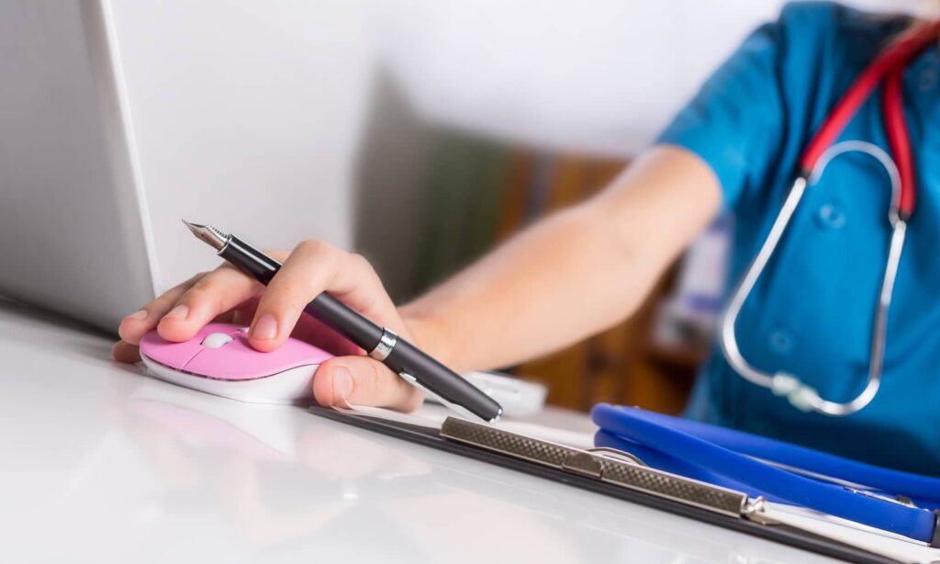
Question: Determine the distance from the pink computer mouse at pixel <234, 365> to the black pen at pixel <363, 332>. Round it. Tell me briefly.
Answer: About 0.06 metres.

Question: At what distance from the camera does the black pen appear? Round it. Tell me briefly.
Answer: Approximately 0.64 metres.

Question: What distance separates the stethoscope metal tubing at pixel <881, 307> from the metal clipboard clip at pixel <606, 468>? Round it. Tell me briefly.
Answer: Just about 0.45 metres.

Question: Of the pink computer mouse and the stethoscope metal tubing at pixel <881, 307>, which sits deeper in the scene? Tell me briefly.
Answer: It would be the stethoscope metal tubing.

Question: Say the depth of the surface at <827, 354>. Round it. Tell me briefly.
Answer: I'd estimate 0.98 metres.

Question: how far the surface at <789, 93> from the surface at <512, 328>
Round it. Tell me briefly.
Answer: I'd say 0.33 metres.

